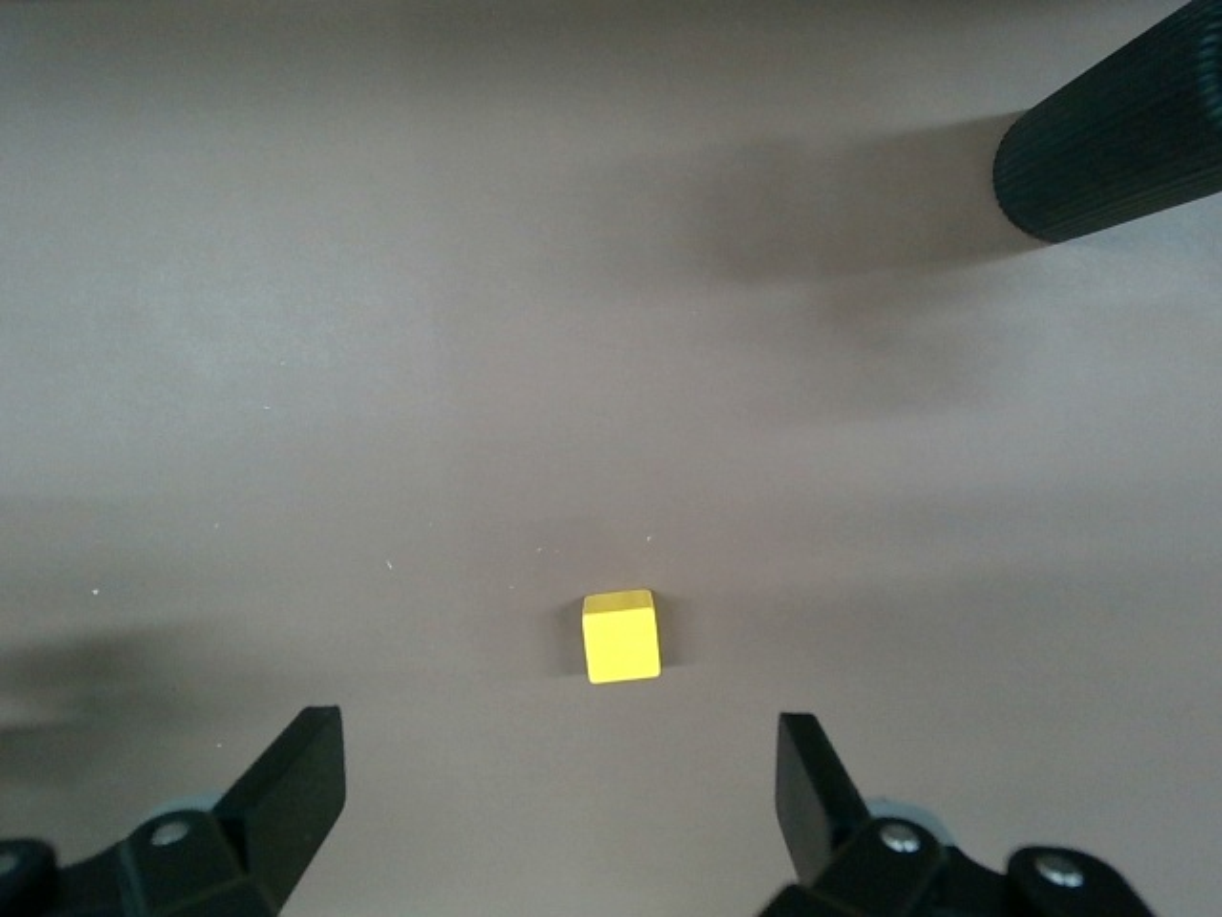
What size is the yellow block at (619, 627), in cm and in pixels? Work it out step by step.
True size: about 5.9 cm
Edge pixels: (616, 594), (625, 679)
Size in pixels = sqrt((625 - 616)^2 + (679 - 594)^2) = 85 px
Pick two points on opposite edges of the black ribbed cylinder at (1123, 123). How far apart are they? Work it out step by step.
True size: about 8.9 cm
Edge pixels: (1089, 72), (1178, 203)
Size in pixels = sqrt((1178 - 1089)^2 + (203 - 72)^2) = 158 px
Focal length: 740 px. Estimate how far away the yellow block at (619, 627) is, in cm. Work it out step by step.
Distance from the camera = focal length * true size / size in pixels = 740 * 5.9 / 85 = 51.4 cm
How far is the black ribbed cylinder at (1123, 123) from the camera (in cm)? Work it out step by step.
Distance from the camera = focal length * true size / size in pixels = 740 * 8.9 / 158 = 41.7 cm
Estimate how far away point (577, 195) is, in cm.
51.5
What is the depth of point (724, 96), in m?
0.508
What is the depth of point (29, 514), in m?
0.537
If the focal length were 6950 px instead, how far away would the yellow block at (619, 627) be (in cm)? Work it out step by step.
Distance from the camera = focal length * true size / size in pixels = 6950 * 5.9 / 85 = 482.4 cm
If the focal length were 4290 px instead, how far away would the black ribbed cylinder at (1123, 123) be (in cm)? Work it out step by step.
Distance from the camera = focal length * true size / size in pixels = 4290 * 8.9 / 158 = 241.7 cm
